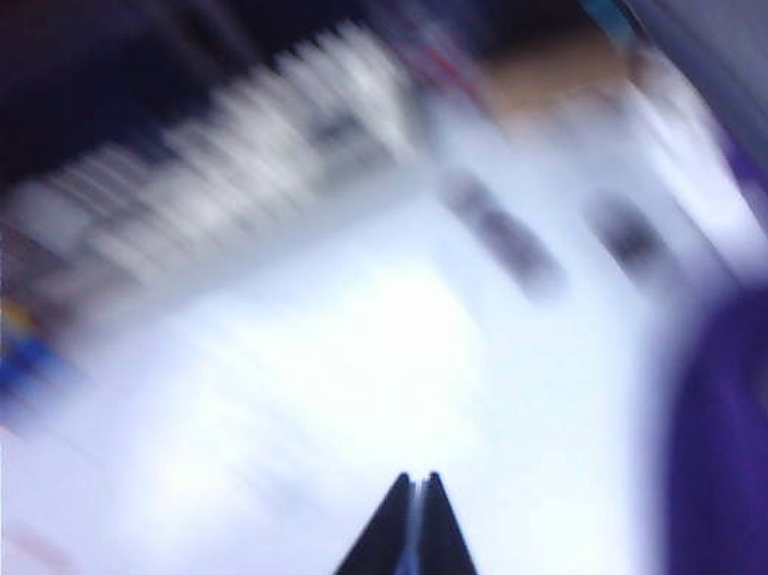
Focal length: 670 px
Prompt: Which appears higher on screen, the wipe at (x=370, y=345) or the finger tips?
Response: The wipe at (x=370, y=345).

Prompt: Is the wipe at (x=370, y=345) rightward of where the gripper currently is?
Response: No.

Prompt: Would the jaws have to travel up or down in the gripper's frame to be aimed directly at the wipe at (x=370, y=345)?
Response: Down.

